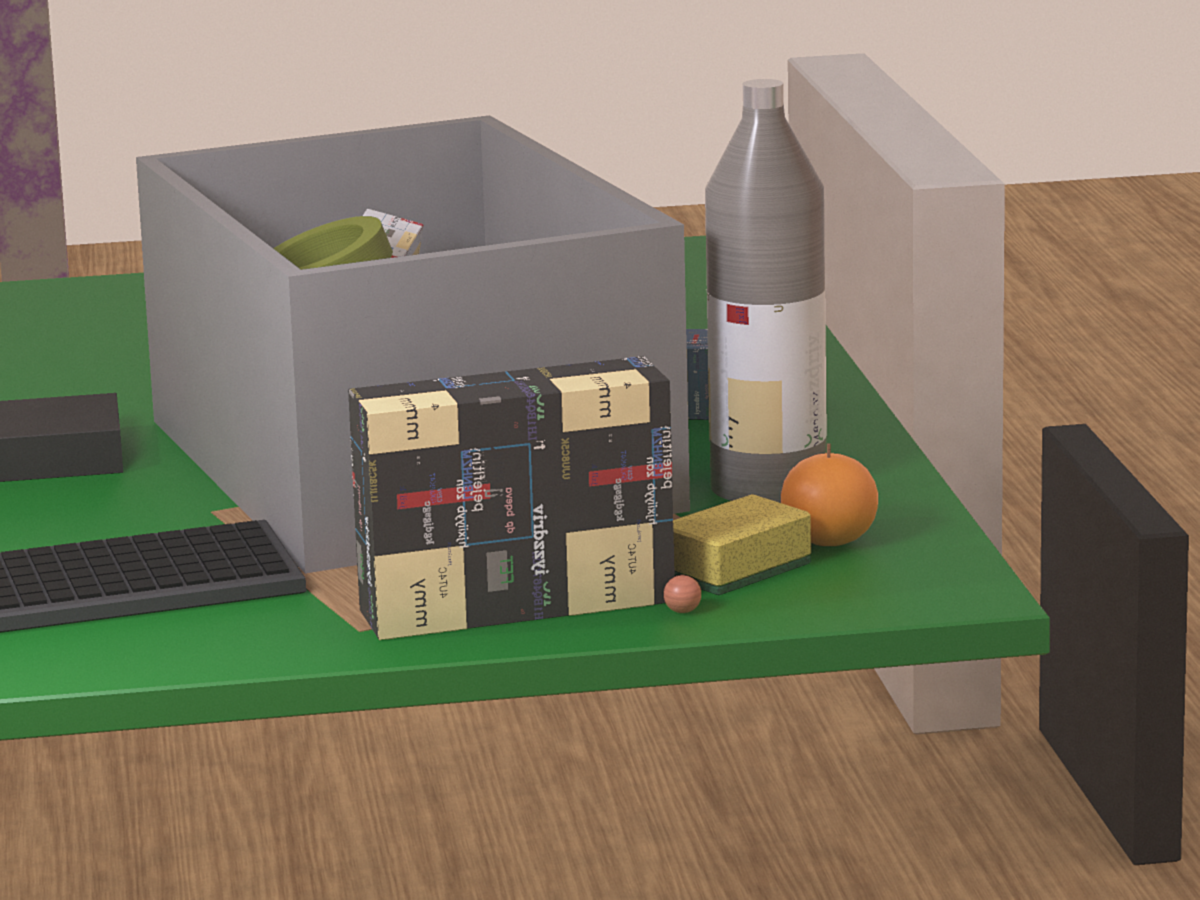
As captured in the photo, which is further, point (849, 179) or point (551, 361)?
point (849, 179)

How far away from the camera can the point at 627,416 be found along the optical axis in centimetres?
247.3

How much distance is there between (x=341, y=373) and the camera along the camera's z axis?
2568 mm

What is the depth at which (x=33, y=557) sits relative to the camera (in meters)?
2.599

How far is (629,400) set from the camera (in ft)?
8.103

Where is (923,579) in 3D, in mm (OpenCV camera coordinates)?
(227, 91, 2556)

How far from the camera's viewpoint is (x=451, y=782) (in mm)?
4611

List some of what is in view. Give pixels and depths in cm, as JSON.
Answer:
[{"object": "box", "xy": [512, 496], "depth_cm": 246.7}, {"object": "sponge", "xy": [741, 543], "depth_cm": 253.9}]

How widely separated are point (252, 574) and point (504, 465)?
0.714 ft

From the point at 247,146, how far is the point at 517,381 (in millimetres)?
523

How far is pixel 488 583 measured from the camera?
248.1cm

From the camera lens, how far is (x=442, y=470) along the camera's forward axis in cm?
244.7

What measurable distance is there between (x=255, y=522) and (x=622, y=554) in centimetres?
31.0

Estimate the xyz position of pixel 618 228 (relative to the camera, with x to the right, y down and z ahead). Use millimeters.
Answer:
(13, -160, 2632)

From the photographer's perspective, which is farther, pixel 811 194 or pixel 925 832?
pixel 925 832

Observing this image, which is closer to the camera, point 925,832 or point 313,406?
point 313,406

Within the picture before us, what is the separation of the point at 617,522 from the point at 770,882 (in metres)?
1.876

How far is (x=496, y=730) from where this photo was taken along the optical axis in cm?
476.9
